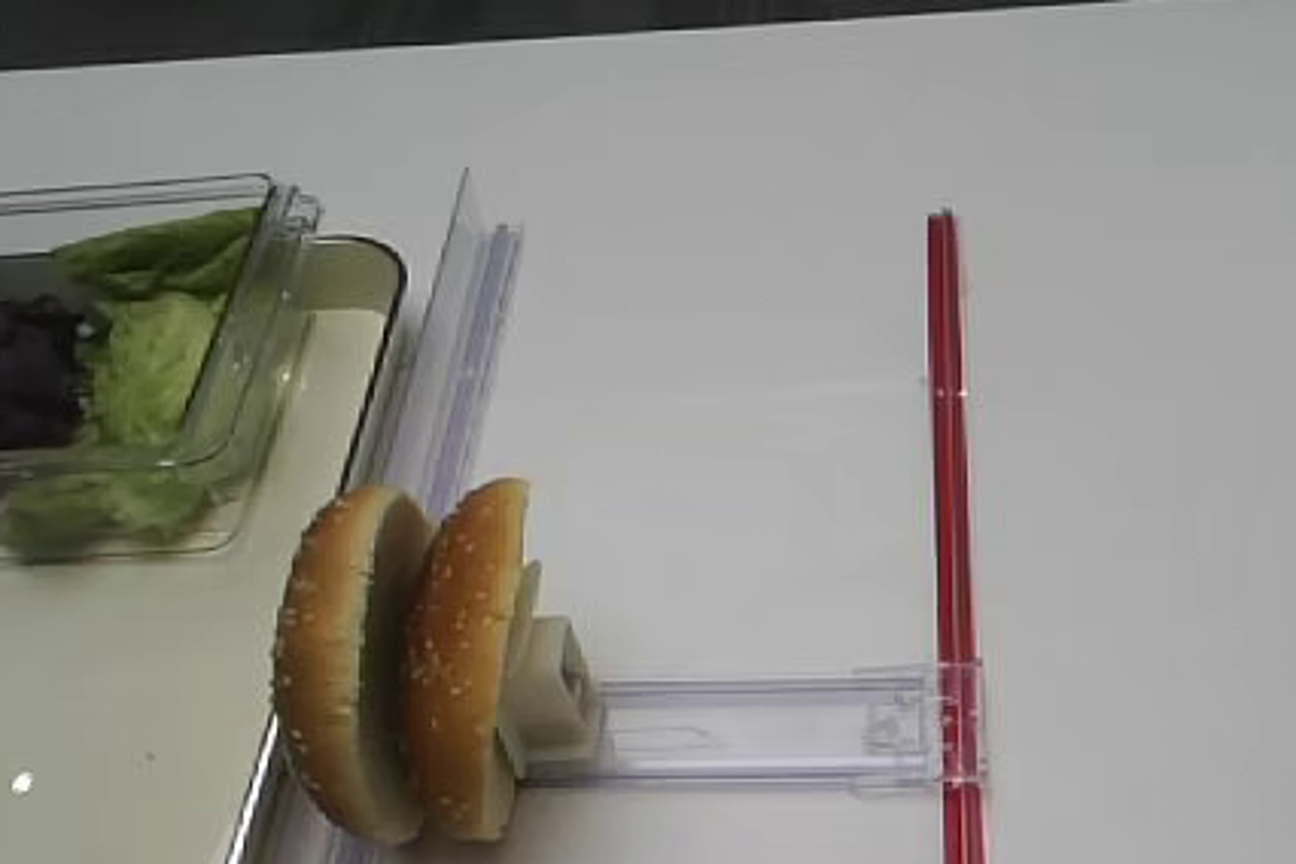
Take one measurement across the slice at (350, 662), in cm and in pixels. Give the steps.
Physical size ≈ 7.8 cm
Endpoints: (345, 824), (356, 490)
Size in the image = √((356 − 345)² + (824 − 490)²) = 334 px
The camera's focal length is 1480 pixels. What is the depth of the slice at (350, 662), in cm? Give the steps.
Distance from the camera = focal length × physical size ÷ size in the image = 1480 × 7.8 ÷ 334 = 34.6 cm
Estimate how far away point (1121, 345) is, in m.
0.48
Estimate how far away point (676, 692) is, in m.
0.42
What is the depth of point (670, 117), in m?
0.57
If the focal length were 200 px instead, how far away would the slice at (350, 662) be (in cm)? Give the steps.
Distance from the camera = focal length × physical size ÷ size in the image = 200 × 7.8 ÷ 334 = 4.7 cm
